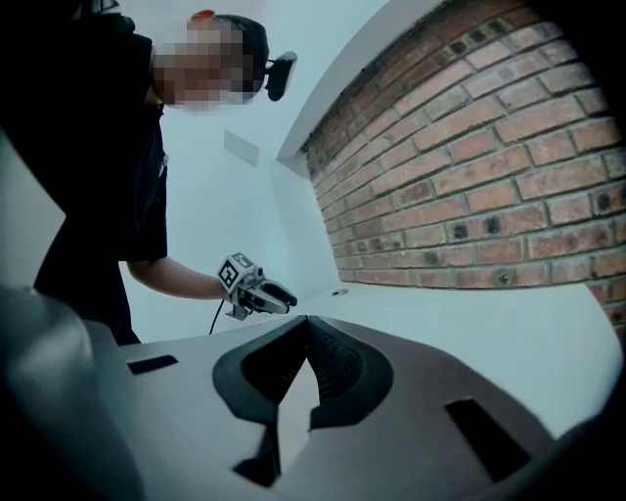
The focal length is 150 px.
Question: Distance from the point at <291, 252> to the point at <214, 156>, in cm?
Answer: 68.2cm

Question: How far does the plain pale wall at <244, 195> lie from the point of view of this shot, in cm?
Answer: 69.4cm

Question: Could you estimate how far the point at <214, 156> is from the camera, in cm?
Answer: 64.8cm

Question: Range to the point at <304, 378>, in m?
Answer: 0.204m

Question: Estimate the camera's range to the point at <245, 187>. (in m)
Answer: 0.701m

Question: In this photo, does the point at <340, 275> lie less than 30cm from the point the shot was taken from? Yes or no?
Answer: No

